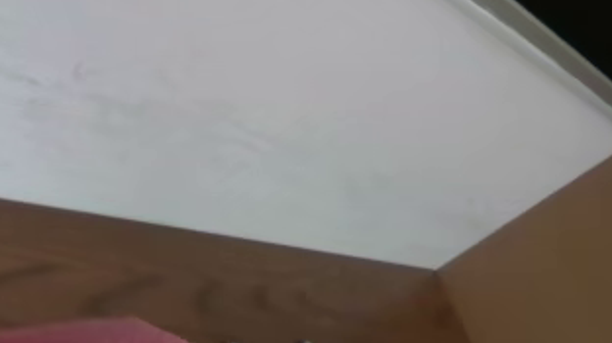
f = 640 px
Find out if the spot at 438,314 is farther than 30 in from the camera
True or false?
True.

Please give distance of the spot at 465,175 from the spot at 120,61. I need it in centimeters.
52.1 cm.

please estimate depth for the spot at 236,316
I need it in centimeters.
67.4 cm.

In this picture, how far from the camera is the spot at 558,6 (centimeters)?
77.4 cm.

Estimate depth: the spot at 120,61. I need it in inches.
18.6 in.

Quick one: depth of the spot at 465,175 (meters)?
0.856 m.

